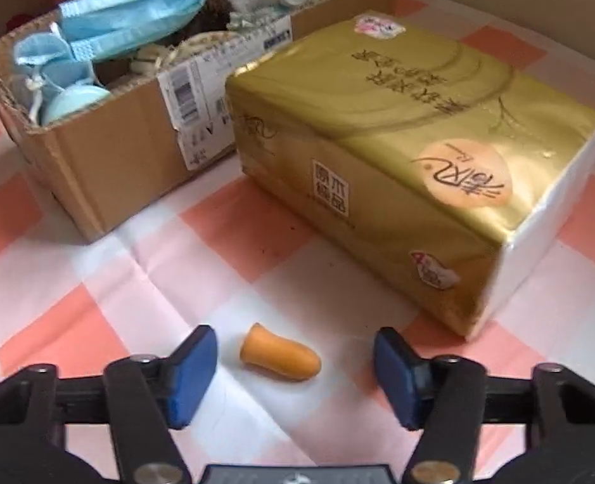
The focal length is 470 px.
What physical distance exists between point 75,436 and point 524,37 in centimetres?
38.2

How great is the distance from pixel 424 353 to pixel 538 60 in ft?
0.793

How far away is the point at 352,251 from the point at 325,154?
4.4 centimetres

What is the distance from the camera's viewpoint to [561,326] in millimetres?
164

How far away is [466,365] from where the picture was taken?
3.94 inches

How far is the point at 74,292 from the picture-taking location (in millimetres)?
197

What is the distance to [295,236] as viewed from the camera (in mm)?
205

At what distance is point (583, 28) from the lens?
28.8 cm

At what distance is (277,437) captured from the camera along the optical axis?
151mm

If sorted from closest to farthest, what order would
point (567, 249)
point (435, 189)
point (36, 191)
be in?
point (435, 189) < point (567, 249) < point (36, 191)

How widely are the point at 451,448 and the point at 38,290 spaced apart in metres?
0.197

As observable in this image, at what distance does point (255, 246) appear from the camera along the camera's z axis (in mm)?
204

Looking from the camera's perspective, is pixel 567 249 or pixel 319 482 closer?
pixel 319 482

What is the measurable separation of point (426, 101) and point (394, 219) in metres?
0.046

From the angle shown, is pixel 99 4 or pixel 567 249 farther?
pixel 99 4

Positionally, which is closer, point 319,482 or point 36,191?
point 319,482

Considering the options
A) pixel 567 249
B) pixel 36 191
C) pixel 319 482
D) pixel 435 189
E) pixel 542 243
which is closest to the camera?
pixel 319 482

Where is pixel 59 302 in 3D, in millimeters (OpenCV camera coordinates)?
(-107, 28, 193)

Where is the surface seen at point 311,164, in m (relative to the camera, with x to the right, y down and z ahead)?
(0.005, -0.029, 0.173)

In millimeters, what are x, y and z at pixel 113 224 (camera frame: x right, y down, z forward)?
(-87, -8, 212)

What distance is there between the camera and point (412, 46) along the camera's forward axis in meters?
0.188

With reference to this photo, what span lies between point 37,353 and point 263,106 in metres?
0.142

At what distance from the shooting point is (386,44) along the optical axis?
0.190 metres
